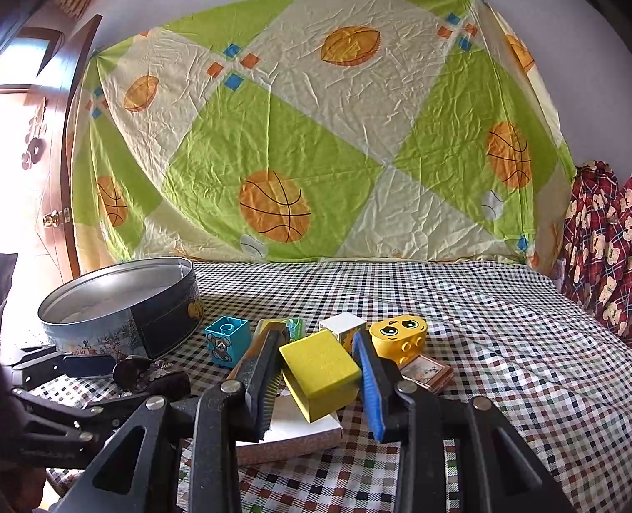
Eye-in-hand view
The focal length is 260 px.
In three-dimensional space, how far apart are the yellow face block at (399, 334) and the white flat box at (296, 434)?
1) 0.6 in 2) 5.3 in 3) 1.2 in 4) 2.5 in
2) 5.3 in
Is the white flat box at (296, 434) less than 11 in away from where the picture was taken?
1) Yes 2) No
1) Yes
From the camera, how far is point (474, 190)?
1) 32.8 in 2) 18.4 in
2) 18.4 in
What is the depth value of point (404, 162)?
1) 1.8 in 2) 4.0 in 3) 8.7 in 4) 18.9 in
4) 18.9 in
